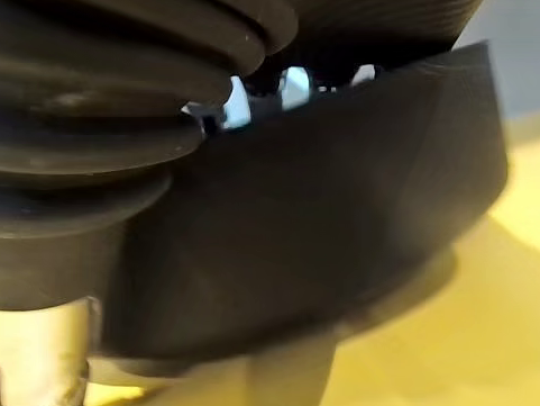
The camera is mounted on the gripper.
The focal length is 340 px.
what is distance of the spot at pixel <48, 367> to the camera 2.9 in
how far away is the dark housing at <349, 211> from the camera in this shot 3.6 in
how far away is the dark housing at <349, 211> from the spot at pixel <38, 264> 2.8 in
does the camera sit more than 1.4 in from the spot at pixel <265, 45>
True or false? true
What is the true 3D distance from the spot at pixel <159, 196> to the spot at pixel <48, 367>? 1.8 in
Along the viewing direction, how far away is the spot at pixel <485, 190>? 4.2 in
